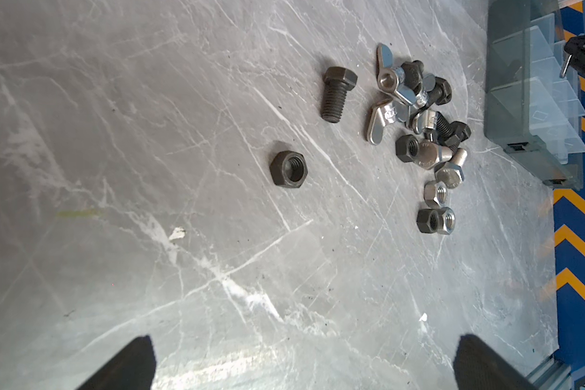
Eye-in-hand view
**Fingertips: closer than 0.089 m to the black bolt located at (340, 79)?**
no

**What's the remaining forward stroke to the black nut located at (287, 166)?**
4.9 in

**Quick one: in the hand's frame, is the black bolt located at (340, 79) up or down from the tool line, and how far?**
1.8 in up

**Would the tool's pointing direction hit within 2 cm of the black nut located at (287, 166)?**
yes

